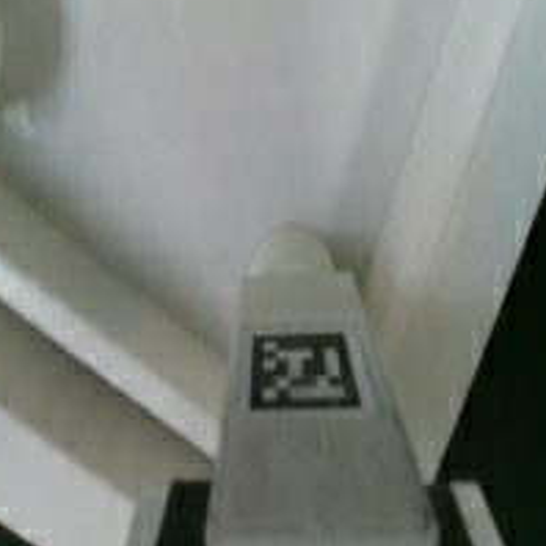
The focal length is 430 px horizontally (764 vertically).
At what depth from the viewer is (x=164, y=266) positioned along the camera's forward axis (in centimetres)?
14.3

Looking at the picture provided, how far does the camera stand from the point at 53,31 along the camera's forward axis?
0.131 meters

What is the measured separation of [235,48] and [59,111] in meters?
0.055

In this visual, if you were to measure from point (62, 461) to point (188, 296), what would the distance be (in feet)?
0.150

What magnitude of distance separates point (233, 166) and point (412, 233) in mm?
56

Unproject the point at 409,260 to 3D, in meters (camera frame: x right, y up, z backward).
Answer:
(0.037, 0.002, -0.117)

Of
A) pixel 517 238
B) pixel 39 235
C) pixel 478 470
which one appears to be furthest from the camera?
pixel 478 470

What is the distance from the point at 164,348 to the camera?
13.6 centimetres

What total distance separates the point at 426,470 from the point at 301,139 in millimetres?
67

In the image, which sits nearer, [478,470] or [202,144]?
[202,144]

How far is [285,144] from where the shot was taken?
137mm

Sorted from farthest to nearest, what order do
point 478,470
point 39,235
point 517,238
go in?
point 478,470 → point 39,235 → point 517,238

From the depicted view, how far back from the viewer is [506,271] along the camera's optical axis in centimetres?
11.7

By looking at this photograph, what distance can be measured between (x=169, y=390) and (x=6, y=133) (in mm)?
68

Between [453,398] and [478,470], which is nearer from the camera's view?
[453,398]

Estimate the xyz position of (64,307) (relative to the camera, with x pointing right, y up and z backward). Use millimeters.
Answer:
(-59, -6, -125)

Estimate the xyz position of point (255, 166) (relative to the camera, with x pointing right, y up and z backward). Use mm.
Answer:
(-6, 19, -138)

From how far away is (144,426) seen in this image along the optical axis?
13.8 centimetres

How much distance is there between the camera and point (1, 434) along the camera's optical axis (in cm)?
12.2

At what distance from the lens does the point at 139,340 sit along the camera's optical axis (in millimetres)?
132

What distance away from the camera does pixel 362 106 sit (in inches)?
5.35

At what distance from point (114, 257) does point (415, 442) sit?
99mm

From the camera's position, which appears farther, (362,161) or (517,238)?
(362,161)
